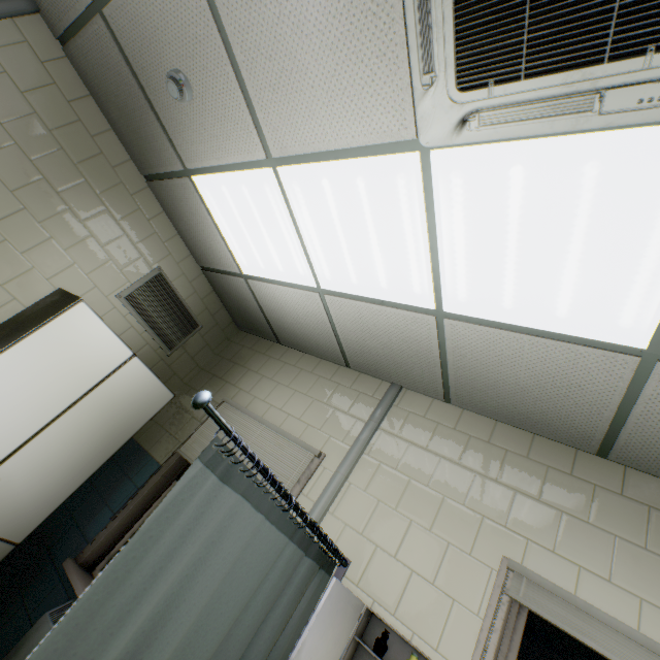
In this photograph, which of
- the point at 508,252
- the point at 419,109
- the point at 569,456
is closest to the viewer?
the point at 419,109

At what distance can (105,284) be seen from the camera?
10.1 ft

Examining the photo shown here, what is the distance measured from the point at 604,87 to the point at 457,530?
2272 mm

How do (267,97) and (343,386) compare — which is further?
(343,386)

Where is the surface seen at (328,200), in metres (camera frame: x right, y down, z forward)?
(-0.01, -0.78, 2.00)

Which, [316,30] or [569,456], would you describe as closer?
[316,30]

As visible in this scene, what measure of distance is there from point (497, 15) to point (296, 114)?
101 cm

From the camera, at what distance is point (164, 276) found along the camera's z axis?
3461 millimetres

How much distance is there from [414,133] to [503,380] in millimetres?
1589

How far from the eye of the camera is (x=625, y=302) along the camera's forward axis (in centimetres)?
143

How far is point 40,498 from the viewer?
8.29ft

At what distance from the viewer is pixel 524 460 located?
227 centimetres

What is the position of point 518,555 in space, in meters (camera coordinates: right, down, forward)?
(1.09, 1.30, 1.91)

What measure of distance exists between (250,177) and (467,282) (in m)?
1.59

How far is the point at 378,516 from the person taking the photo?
2268mm

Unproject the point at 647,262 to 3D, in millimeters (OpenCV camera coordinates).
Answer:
(1234, -263, 1284)

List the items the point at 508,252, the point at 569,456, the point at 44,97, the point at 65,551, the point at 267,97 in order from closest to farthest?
the point at 508,252
the point at 267,97
the point at 569,456
the point at 44,97
the point at 65,551

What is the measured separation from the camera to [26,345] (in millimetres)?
2264

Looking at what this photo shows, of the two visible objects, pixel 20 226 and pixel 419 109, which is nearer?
pixel 419 109

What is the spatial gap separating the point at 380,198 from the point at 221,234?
5.84 feet

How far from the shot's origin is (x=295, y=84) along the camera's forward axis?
1.62 metres

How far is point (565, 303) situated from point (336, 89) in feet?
4.85

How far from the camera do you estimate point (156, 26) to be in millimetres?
1868
